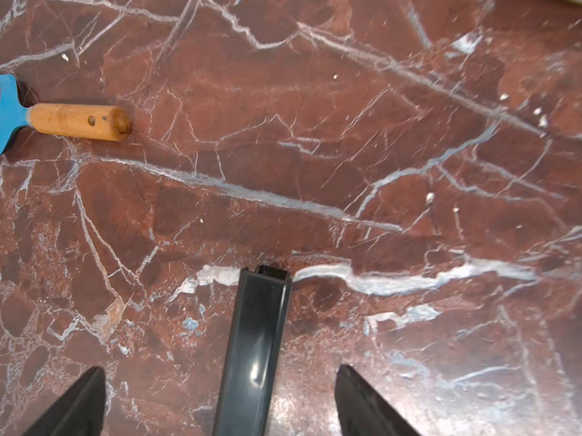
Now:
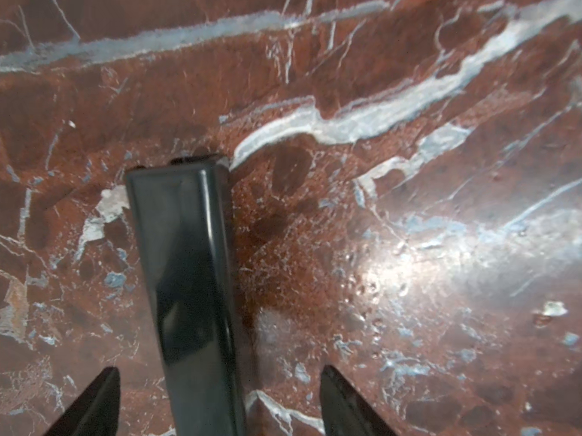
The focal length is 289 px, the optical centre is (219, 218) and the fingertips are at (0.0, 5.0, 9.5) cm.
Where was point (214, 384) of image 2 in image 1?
[252, 420]
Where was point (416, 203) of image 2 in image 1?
[401, 345]
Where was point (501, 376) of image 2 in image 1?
out of view
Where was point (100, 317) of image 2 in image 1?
[168, 346]
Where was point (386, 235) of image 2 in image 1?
[379, 359]
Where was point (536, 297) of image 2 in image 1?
out of view
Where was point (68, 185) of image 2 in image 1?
[184, 253]
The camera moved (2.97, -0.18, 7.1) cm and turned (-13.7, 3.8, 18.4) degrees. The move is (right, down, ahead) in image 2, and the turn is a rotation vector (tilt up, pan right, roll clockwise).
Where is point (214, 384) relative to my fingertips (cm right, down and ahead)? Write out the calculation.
Same point in image 1: (252, 420)
Lens distortion: small, but non-square pixels can throw off triangulation
Depth by eye: about 9.0 cm
Right of the camera: about -0.1 cm
Down from the camera: about 4.8 cm
Offset = (right, down, depth) - fingertips = (-0.1, 4.8, 9.0) - (0.0, 5.0, 9.5) = (-0.1, -0.2, -0.5) cm
Is that point where the fingertips would close? yes
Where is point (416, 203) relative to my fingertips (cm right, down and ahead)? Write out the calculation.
Same point in image 1: (401, 345)
Lens distortion: small
Without the rotation = (401, 345) rotated by (13.7, -3.8, -18.4) degrees = (385, 213)
Disparity in x = 385 - 416 = -31 px
Pixels from centre = 385 - 219 = 166 px
Depth = (focal length * move right - pixels from centre * move ahead) / disparity = (289 * 2.97 - 166 * 7.1) / (-31) = (858.33 - 1178.6) / (-31) = -320.27 / (-31) = 10.3 cm
Right of the camera = (x - centre x) * depth / focal length = (416 - 219) * 10.3 / 289 = 7.0 cm
Down from the camera = (y - centre y) * depth / focal length = (203 - 218) * 10.3 / 289 = -0.5 cm
Offset = (right, down, depth) - fingertips = (7.0, -0.5, 10.3) - (0.0, 5.0, 9.5) = (7.0, -5.5, 0.8) cm
Is that point where the fingertips would close? no
